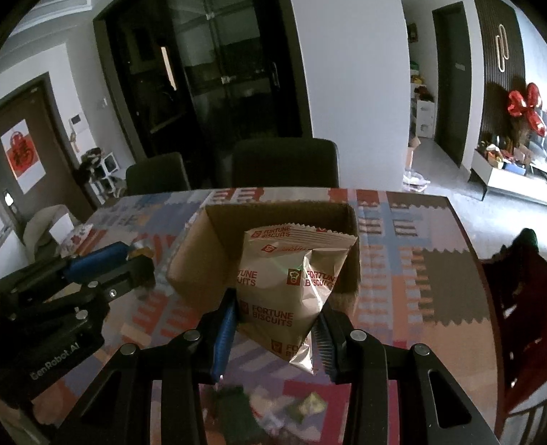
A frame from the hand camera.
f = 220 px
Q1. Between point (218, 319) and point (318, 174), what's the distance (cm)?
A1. 60.9 cm

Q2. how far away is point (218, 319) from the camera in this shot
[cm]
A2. 8.5 cm

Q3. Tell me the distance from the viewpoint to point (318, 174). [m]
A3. 0.644 m

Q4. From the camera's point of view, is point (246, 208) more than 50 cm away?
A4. No

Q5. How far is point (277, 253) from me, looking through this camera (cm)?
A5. 9.9 cm

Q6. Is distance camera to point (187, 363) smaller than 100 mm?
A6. Yes

